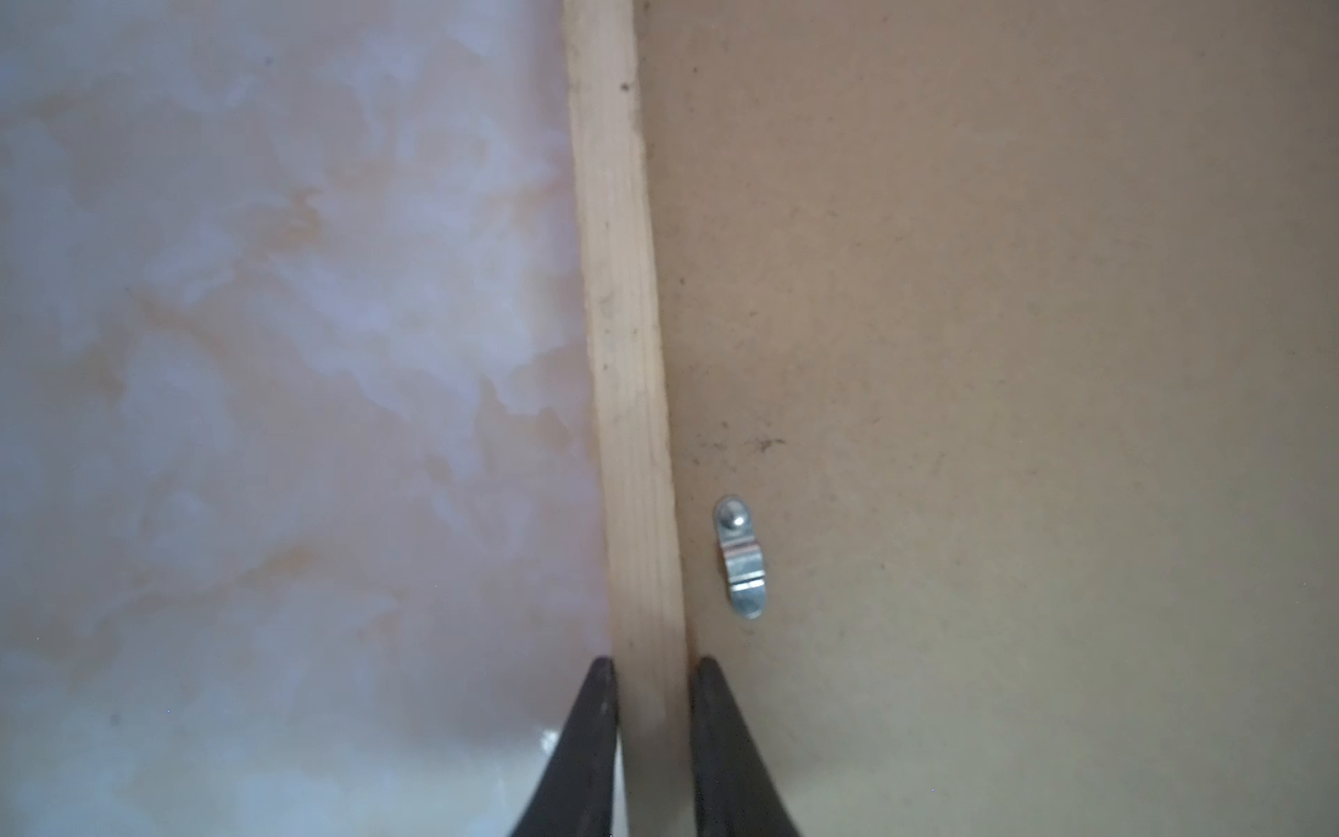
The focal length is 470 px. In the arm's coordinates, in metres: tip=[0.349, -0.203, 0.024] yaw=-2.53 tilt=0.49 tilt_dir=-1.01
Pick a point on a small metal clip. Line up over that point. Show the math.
Small metal clip: at (746, 573)
Spot straight below the gripper: (649, 688)
Gap right in the picture ≈ 0.022 m
Gap up in the picture ≈ 0.019 m
Picture right, in the arm's axes = (cos(yaw), sin(yaw)) = (cos(-2.53), sin(-2.53)) = (-0.819, -0.574)
Picture up, in the arm's axes = (-sin(yaw), cos(yaw)) = (0.574, -0.819)
Move = gap right × picture right + gap up × picture up = 0.022 × (-0.819, -0.574) + 0.019 × (0.574, -0.819) = (-0.007, -0.028) m
Target = tip + move = (0.349, -0.203) + (-0.007, -0.028) = (0.342, -0.231) m
Distance to move = √((-0.007)² + (-0.028)²) = 0.029 m
Already lined up (within 0.02 m)? 0.029 ≥ 0.02, so no
